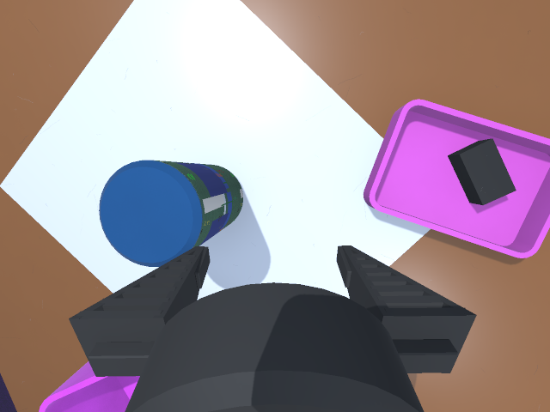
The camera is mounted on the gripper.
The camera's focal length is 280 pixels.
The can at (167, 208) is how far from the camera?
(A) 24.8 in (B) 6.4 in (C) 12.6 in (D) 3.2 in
B

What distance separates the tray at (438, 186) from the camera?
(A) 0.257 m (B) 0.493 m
A

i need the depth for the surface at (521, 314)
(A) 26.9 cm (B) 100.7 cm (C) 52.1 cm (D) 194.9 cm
A

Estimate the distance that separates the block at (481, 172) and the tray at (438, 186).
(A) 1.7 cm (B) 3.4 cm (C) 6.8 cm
B

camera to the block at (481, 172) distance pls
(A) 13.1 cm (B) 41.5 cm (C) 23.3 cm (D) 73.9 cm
C

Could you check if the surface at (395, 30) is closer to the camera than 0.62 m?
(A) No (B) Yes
B

